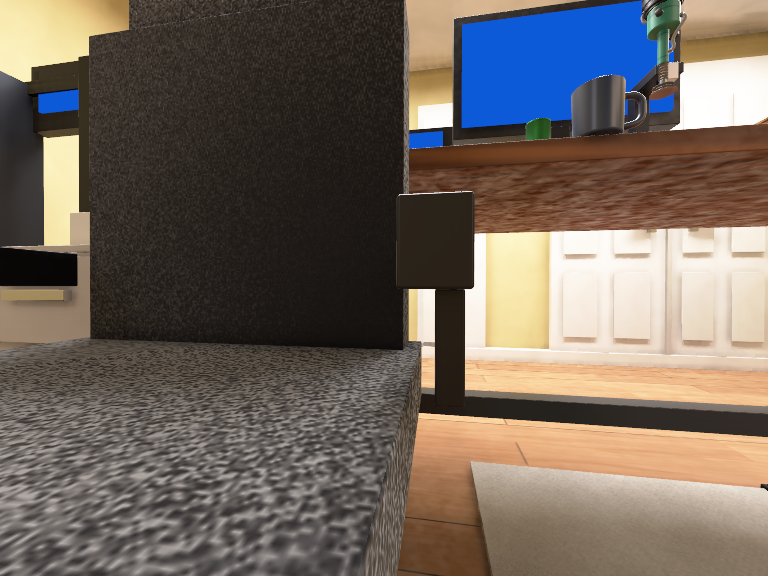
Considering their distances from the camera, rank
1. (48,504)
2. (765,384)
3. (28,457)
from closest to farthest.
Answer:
1. (48,504)
2. (28,457)
3. (765,384)

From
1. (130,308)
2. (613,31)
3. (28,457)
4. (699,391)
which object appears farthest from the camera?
(699,391)

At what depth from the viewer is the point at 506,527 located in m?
0.784

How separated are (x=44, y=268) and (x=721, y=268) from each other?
3602 millimetres

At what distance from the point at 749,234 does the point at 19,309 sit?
388.5cm

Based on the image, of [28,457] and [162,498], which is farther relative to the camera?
[28,457]

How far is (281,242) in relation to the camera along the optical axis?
42.0 centimetres

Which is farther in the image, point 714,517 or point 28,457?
point 714,517

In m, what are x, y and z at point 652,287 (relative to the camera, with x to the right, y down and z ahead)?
(2.109, -0.004, 2.437)

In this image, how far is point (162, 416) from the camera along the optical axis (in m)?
0.193

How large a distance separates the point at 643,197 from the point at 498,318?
2.103m

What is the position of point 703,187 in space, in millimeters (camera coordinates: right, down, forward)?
(672, -211, 653)

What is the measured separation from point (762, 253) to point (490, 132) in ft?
9.009

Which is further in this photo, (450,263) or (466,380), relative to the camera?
(466,380)

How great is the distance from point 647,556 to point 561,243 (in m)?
2.254

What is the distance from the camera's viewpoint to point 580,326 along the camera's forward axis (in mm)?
2502

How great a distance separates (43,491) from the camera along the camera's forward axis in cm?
12.3

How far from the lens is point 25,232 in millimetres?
1410

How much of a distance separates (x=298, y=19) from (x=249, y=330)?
423mm

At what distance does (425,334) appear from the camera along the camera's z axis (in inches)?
106.88

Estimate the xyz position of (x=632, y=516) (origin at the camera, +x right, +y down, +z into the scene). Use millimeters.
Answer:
(658, 605, 822)

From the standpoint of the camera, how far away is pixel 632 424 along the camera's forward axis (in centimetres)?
83.5

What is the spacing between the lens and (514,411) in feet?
2.902
